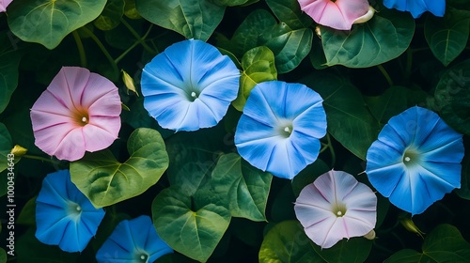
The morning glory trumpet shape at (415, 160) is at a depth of 69.2 centimeters.
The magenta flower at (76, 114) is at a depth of 70.8 centimeters.
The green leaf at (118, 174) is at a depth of 69.3 centimeters.
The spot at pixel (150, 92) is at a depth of 69.0 centimeters.
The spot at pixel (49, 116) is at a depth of 69.9 centimeters.
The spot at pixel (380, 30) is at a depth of 68.9 centimeters.
